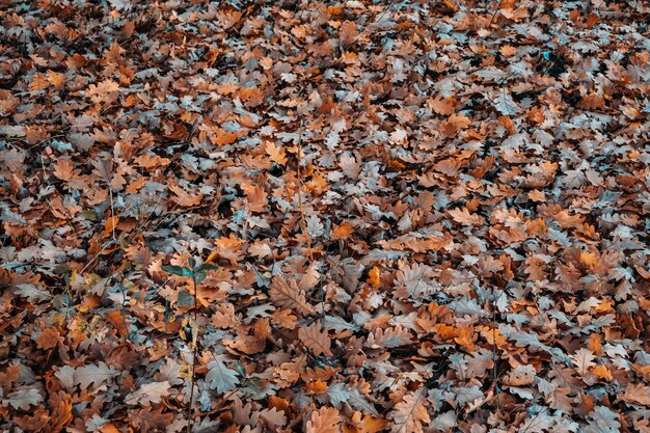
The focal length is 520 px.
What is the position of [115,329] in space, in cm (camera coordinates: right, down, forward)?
(-102, 55, 256)

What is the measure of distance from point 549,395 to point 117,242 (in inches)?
92.9

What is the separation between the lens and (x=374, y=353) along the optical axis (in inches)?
98.8

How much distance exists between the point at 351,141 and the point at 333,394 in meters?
2.01

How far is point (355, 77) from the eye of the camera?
14.4ft

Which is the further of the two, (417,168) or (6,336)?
(417,168)

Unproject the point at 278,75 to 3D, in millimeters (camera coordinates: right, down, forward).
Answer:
(-388, -1185, 4398)

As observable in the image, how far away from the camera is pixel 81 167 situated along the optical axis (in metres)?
3.48

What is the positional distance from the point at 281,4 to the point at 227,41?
2.58 feet

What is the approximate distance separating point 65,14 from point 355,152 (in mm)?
3114

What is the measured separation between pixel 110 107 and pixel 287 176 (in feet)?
5.07

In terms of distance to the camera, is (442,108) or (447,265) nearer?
(447,265)

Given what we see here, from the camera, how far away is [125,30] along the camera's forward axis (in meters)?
4.64

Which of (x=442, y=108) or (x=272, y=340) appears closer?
(x=272, y=340)

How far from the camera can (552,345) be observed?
8.49 ft

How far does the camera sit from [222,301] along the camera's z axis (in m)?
2.75

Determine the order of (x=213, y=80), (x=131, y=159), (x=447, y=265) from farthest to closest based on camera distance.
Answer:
1. (x=213, y=80)
2. (x=131, y=159)
3. (x=447, y=265)

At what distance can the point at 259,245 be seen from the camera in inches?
118

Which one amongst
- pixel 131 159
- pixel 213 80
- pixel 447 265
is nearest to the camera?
pixel 447 265

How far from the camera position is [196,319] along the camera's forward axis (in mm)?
2645

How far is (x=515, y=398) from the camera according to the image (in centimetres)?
237

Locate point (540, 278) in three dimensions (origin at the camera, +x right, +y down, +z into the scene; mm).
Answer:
(1180, 341, 2871)

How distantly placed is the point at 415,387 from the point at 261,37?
3.52m
